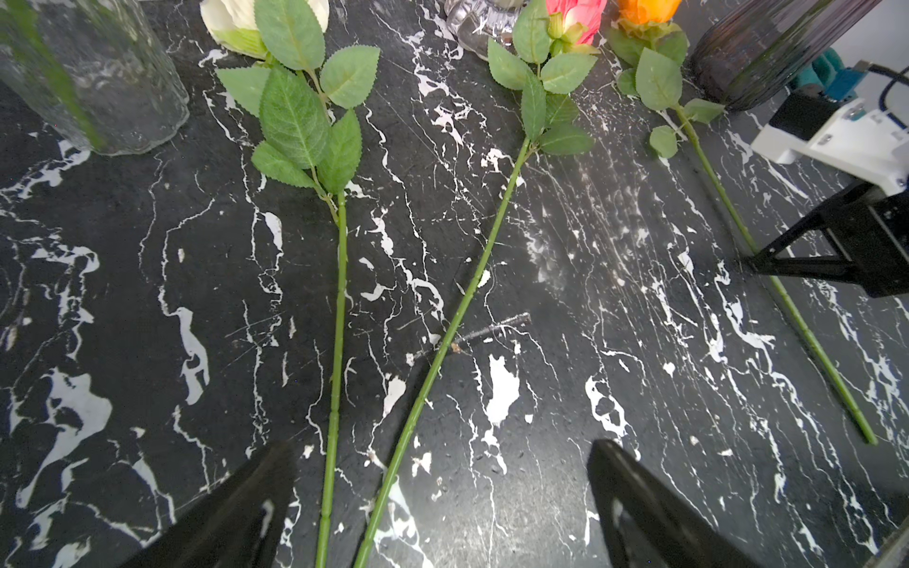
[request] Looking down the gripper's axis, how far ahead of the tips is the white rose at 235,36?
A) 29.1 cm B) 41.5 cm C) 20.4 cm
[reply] C)
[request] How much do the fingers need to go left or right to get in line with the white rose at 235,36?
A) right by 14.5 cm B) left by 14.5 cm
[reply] B)
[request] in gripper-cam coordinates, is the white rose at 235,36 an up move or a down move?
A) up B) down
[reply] A)
